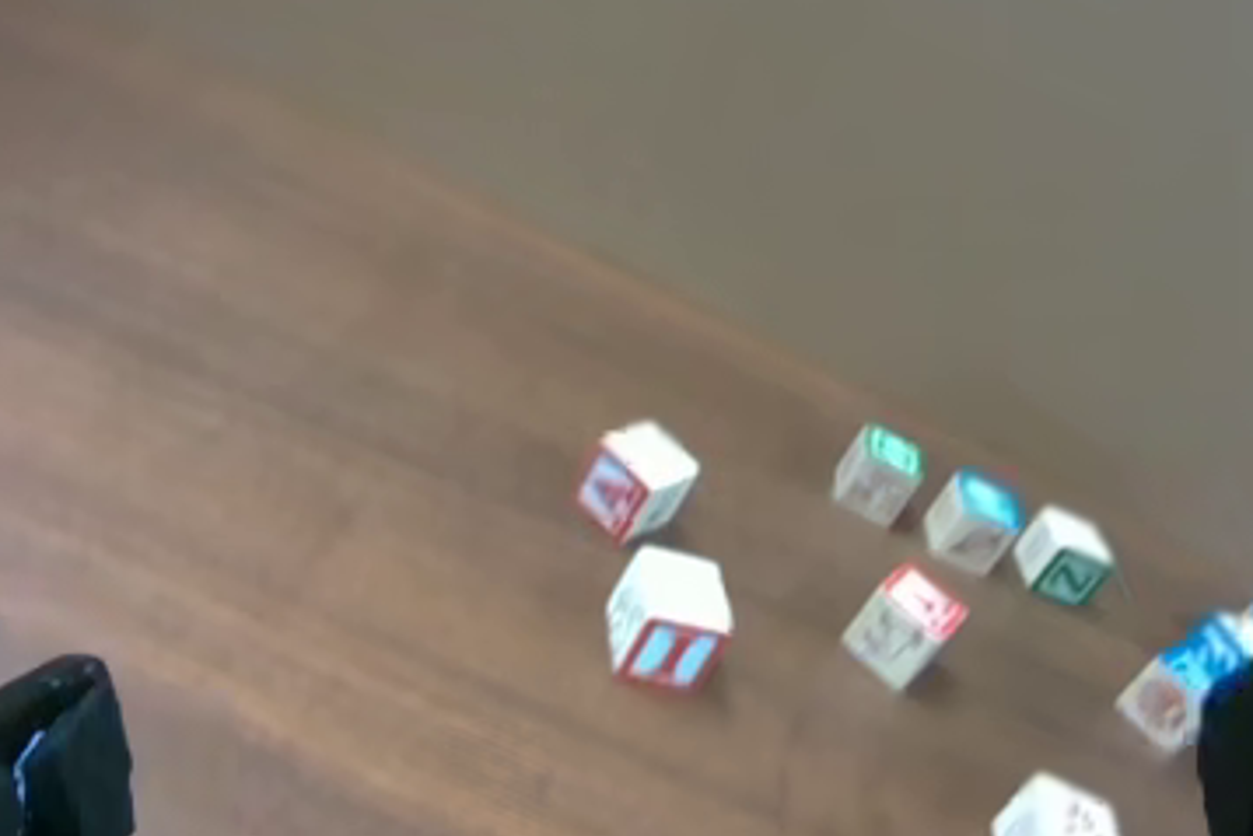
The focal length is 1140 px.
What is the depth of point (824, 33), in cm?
57.7
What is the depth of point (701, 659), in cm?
36.6
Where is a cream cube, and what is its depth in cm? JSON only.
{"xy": [911, 613], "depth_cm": 42.0}
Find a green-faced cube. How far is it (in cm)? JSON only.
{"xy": [1058, 554], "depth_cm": 53.1}
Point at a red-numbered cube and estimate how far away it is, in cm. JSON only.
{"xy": [663, 610], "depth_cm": 35.9}
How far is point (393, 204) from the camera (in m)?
0.580
